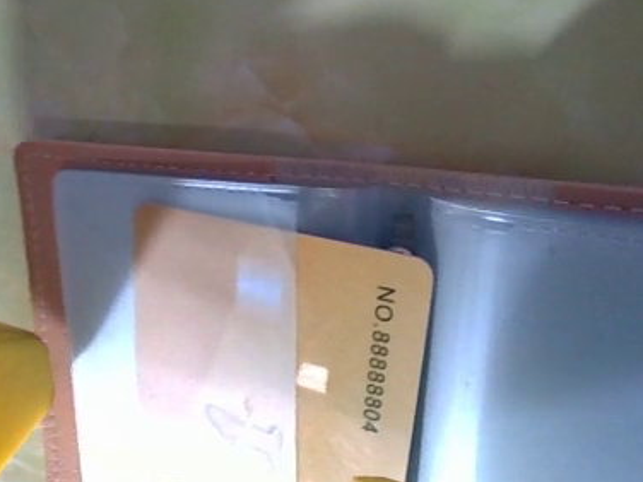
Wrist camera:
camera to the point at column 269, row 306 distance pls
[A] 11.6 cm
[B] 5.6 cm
[A]
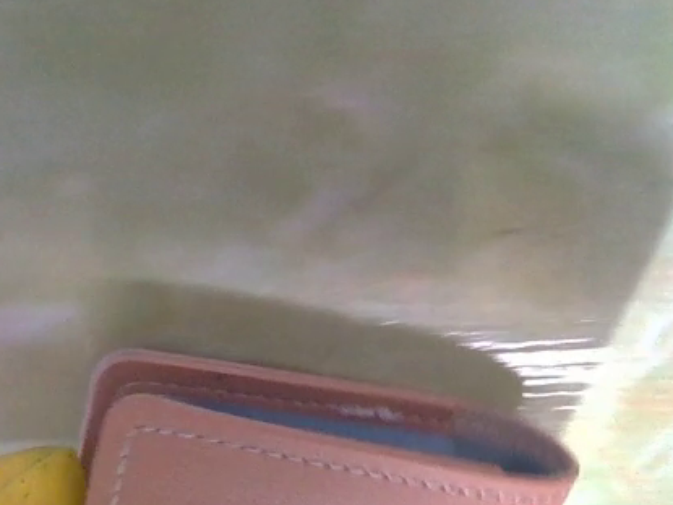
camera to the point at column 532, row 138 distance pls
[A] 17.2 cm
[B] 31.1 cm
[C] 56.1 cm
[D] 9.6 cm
[D]
